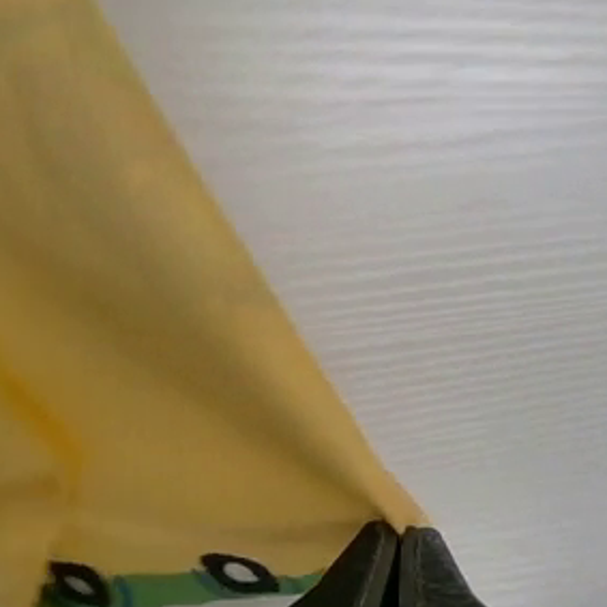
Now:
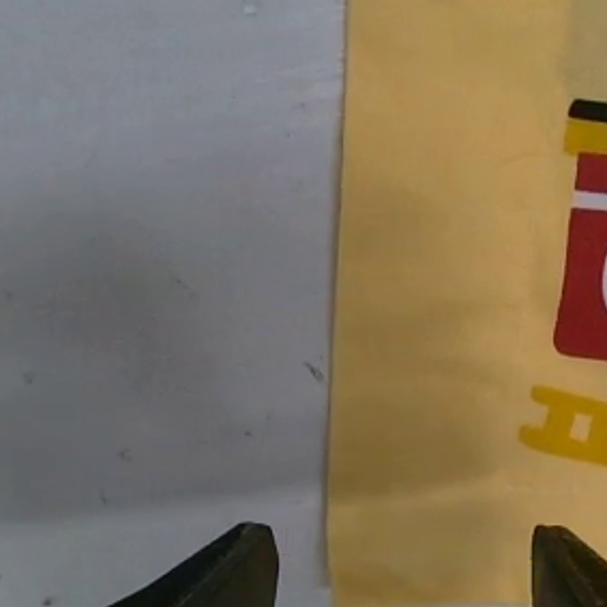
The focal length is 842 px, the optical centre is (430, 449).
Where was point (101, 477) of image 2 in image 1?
out of view
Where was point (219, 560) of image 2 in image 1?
on the gripper
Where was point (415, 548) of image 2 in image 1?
out of view
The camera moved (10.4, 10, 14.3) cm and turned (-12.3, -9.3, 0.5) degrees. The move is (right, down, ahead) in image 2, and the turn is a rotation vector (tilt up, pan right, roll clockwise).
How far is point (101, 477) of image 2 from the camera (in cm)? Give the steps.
Same point in image 1: out of view, so can't triangulate
Depth by eye ≈ 15.7 cm
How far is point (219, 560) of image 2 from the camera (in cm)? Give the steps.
Same point in image 1: it moves with the camera, so can't triangulate
Depth by eye ≈ 12.3 cm
